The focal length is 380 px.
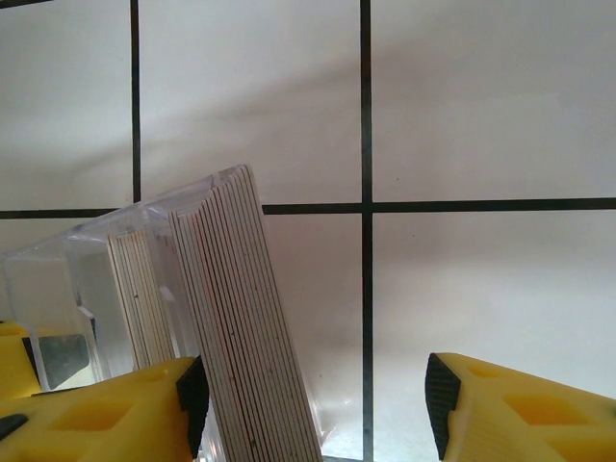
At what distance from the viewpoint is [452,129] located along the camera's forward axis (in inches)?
5.41

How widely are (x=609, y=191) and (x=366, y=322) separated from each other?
9.5 cm

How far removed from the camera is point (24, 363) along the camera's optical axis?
159mm

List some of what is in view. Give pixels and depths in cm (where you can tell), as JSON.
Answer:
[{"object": "credit cards", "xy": [245, 328]}, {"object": "tabletop", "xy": [481, 107], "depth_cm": 13.5}]

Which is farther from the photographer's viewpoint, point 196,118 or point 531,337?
point 196,118

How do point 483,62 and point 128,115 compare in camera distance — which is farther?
point 128,115

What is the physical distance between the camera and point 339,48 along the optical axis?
0.145 m

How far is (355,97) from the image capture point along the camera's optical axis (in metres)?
0.145

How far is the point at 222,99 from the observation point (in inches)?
6.16

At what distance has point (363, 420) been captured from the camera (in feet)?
0.483

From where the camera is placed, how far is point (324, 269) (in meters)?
0.149

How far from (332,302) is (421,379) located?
0.143ft

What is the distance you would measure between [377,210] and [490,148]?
4.5cm

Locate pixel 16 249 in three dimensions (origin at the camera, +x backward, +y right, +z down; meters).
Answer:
(-0.182, -0.140, 0.007)

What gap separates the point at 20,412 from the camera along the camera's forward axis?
0.065 metres

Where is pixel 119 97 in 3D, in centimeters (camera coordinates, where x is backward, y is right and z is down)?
(-16.7, -8.3, -6.1)

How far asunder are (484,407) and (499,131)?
0.339 ft
